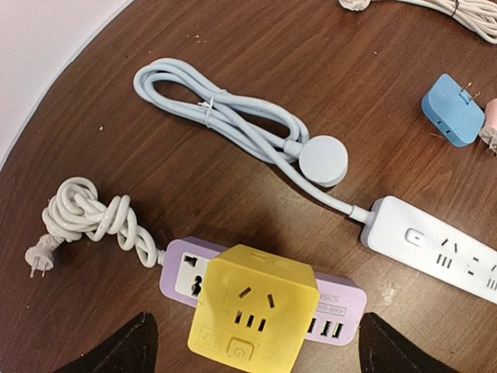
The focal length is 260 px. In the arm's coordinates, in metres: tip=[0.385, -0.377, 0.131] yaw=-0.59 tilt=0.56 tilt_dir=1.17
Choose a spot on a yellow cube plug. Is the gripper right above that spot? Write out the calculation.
Yellow cube plug: at (259, 298)
Where the gripper would land: (264, 307)
Error right in the image ~ -0.003 m
Error up in the image ~ 0.005 m
Image right, in the arm's axes = (cos(yaw), sin(yaw)) = (cos(-0.59), sin(-0.59)) = (0.831, -0.556)
Image up, in the arm's axes = (-sin(yaw), cos(yaw)) = (0.556, 0.831)
Move = error right * image right + error up * image up = -0.003 * (0.831, -0.556) + 0.005 * (0.556, 0.831) = (0.000, 0.006) m
Target = tip + move = (0.385, -0.377) + (0.000, 0.006) = (0.385, -0.371) m
Distance to move = sqrt(0.000**2 + 0.006**2) = 0.006 m
Lined up (within 0.02 m)? 0.006 < 0.02, so yes
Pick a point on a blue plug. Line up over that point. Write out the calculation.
Blue plug: at (447, 104)
Where the gripper would land: (264, 307)
Error right in the image ~ 0.169 m
Error up in the image ~ 0.150 m
Image right, in the arm's axes = (cos(yaw), sin(yaw)) = (cos(-0.59), sin(-0.59)) = (0.831, -0.556)
Image up, in the arm's axes = (-sin(yaw), cos(yaw)) = (0.556, 0.831)
Move = error right * image right + error up * image up = 0.169 * (0.831, -0.556) + 0.150 * (0.556, 0.831) = (0.224, 0.031) m
Target = tip + move = (0.385, -0.377) + (0.224, 0.031) = (0.609, -0.346) m
Distance to move = sqrt(0.224**2 + 0.031**2) = 0.226 m
Lined up before the move (within 0.02 m)? 0.226 >= 0.02, so no
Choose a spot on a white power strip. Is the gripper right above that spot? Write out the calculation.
White power strip: at (401, 232)
Where the gripper would land: (264, 307)
Error right in the image ~ 0.099 m
Error up in the image ~ 0.035 m
Image right, in the arm's axes = (cos(yaw), sin(yaw)) = (cos(-0.59), sin(-0.59)) = (0.831, -0.556)
Image up, in the arm's axes = (-sin(yaw), cos(yaw)) = (0.556, 0.831)
Move = error right * image right + error up * image up = 0.099 * (0.831, -0.556) + 0.035 * (0.556, 0.831) = (0.102, -0.026) m
Target = tip + move = (0.385, -0.377) + (0.102, -0.026) = (0.487, -0.403) m
Distance to move = sqrt(0.102**2 + (-0.026)**2) = 0.105 m
Lined up (within 0.02 m)? 0.105 >= 0.02, so no
